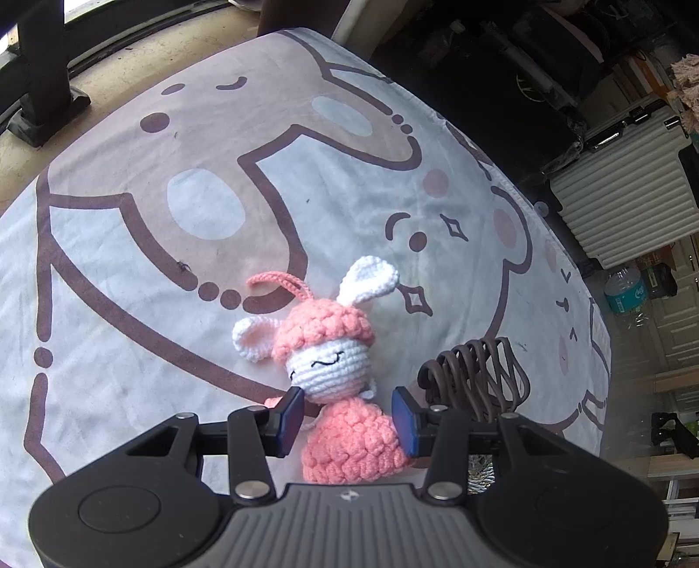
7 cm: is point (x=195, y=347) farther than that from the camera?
yes
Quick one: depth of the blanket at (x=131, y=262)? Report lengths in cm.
approx. 16.3 cm
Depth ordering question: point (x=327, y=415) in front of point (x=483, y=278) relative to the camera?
yes
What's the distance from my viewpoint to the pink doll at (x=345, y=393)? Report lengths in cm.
approx. 15.5 cm
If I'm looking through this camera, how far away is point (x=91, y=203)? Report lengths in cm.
approx. 15.7 cm
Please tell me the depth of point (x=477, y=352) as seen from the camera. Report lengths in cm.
approx. 20.7 cm
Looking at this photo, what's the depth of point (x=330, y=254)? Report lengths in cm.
approx. 22.2 cm
